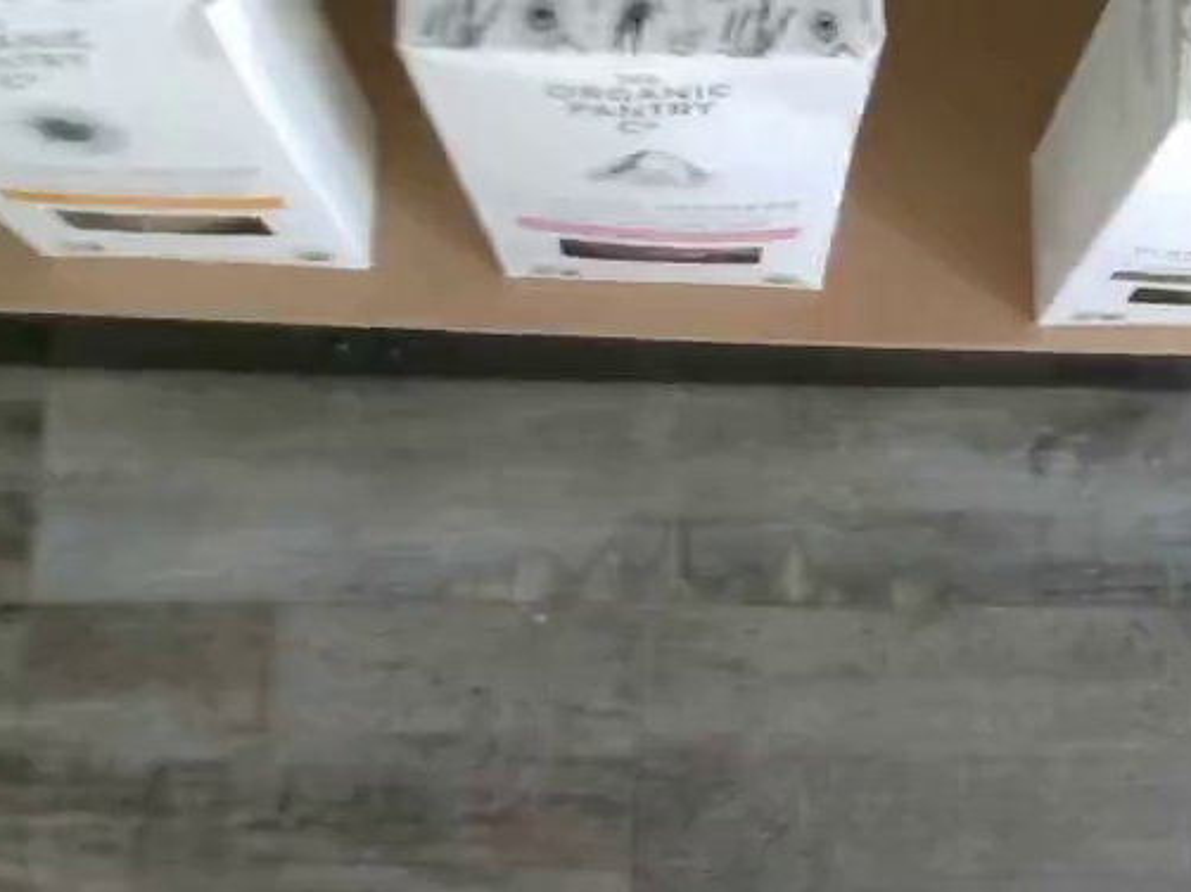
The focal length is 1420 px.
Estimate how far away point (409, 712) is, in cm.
58.5
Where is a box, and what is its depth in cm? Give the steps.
Location: (637, 141)
Edge pixels: (444, 144), (852, 144)
Span in pixels = 852 - 444 = 408 px
Physical span: about 11.8 cm
Distance = focal length * physical span / span in pixels = 1420 * 11.8 / 408 = 41.1 cm
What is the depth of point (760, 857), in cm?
58.2
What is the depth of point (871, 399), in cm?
61.2
